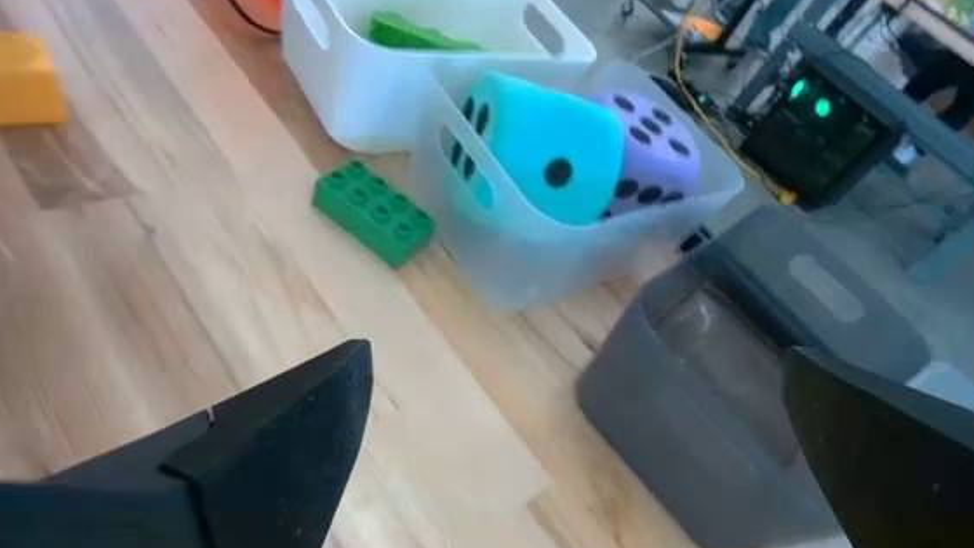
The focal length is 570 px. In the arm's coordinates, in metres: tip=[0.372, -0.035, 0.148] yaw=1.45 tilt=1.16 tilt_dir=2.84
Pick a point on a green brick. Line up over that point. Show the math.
Green brick: pixel (359, 200)
Spot straight below the gripper: below the image
Gap right in the image ≈ -0.056 m
Gap up in the image ≈ 0.180 m
Image right, in the arm's axes = (cos(yaw), sin(yaw)) = (cos(1.45), sin(1.45)) = (0.121, 0.993)
Image up, in the arm's axes = (-sin(yaw), cos(yaw)) = (-0.993, 0.121)
Move = gap right × image right + gap up × image up = -0.056 × (0.121, 0.993) + 0.180 × (-0.993, 0.121) = (-0.186, -0.034) m
New position = tip + move = (0.372, -0.035) + (-0.186, -0.034) = (0.186, -0.069) m
Length of the move = √((-0.186)² + (-0.034)²) = 0.189 m
Lined up before the move (within 0.02 m)? 0.189 ≥ 0.02, so no
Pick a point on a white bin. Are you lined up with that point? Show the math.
White bin: pixel (362, 79)
Spot straight below the gripper: below the image
Gap right in the image ≈ -0.073 m
Gap up in the image ≈ 0.237 m
Image right, in the arm's axes = (cos(yaw), sin(yaw)) = (cos(1.45), sin(1.45)) = (0.121, 0.993)
Image up, in the arm's axes = (-sin(yaw), cos(yaw)) = (-0.993, 0.121)
Move = gap right × image right + gap up × image up = -0.073 × (0.121, 0.993) + 0.237 × (-0.993, 0.121) = (-0.244, -0.044) m
New position = tip + move = (0.372, -0.035) + (-0.244, -0.044) = (0.128, -0.079) m
Length of the move = √((-0.244)² + (-0.044)²) = 0.248 m
Lined up (within 0.02 m)? 0.248 ≥ 0.02, so no
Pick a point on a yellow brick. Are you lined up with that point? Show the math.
Yellow brick: pixel (14, 82)
Spot straight below the gripper: below the image
Gap right in the image ≈ -0.217 m
Gap up in the image ≈ 0.180 m
Image right, in the arm's axes = (cos(yaw), sin(yaw)) = (cos(1.45), sin(1.45)) = (0.121, 0.993)
Image up, in the arm's axes = (-sin(yaw), cos(yaw)) = (-0.993, 0.121)
Move = gap right × image right + gap up × image up = -0.217 × (0.121, 0.993) + 0.180 × (-0.993, 0.121) = (-0.205, -0.194) m
New position = tip + move = (0.372, -0.035) + (-0.205, -0.194) = (0.167, -0.229) m
Length of the move = √((-0.205)² + (-0.194)²) = 0.282 m
Lined up (within 0.02 m)? 0.282 ≥ 0.02, so no
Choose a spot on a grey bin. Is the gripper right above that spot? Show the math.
Grey bin: pixel (760, 294)
Spot straight below the gripper: below the image
Gap right in the image ≈ 0.227 m
Gap up in the image ≈ 0.208 m
Image right, in the arm's axes = (cos(yaw), sin(yaw)) = (cos(1.45), sin(1.45)) = (0.121, 0.993)
Image up, in the arm's axes = (-sin(yaw), cos(yaw)) = (-0.993, 0.121)
Move = gap right × image right + gap up × image up = 0.227 × (0.121, 0.993) + 0.208 × (-0.993, 0.121) = (-0.179, 0.251) m
New position = tip + move = (0.372, -0.035) + (-0.179, 0.251) = (0.193, 0.216) m
Length of the move = √((-0.179)² + 0.251²) = 0.308 m
Lined up (within 0.02 m)? 0.308 ≥ 0.02, so no
